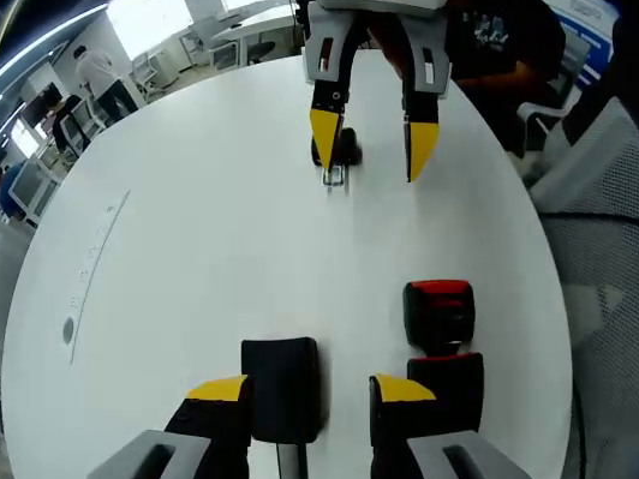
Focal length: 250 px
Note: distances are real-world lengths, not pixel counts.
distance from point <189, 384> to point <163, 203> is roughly 23.1 centimeters
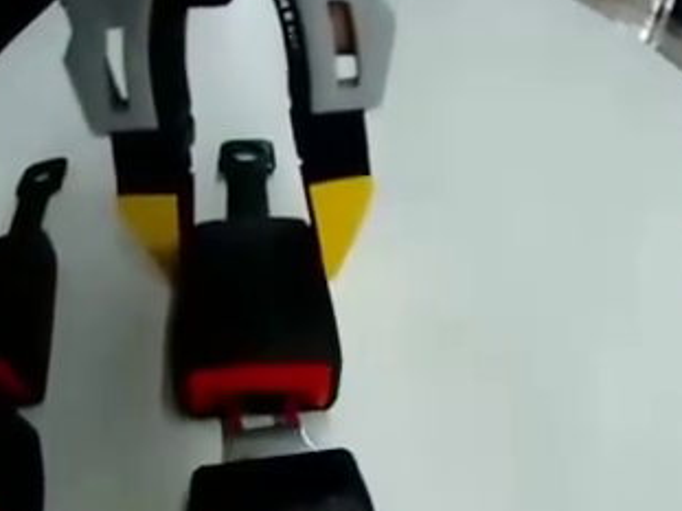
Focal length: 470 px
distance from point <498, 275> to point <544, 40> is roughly 51.2 centimeters
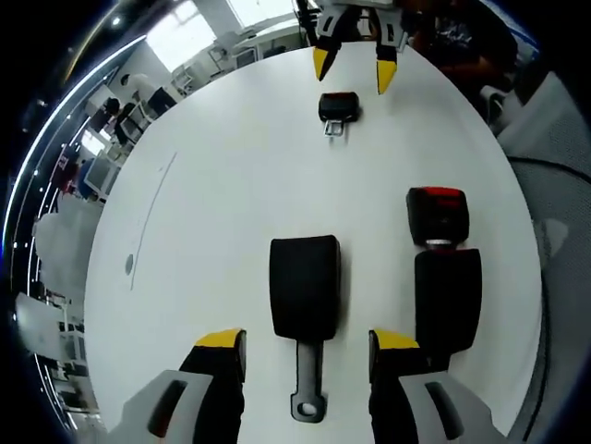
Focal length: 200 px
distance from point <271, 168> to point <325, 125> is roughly 9.0 centimeters
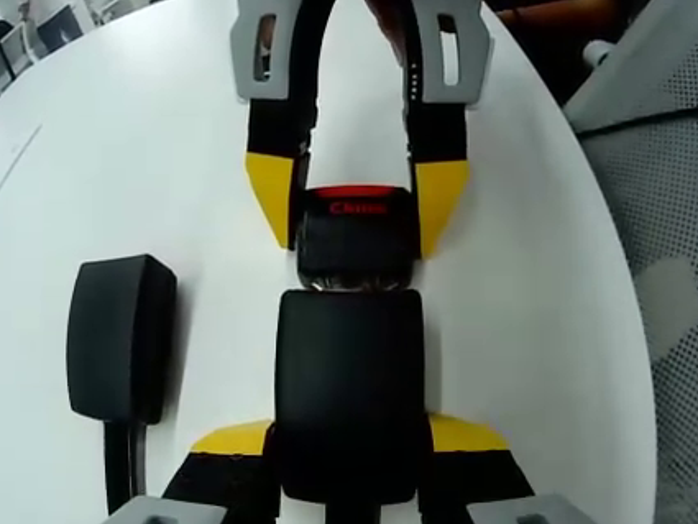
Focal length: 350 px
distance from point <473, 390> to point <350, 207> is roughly 8.9 centimeters
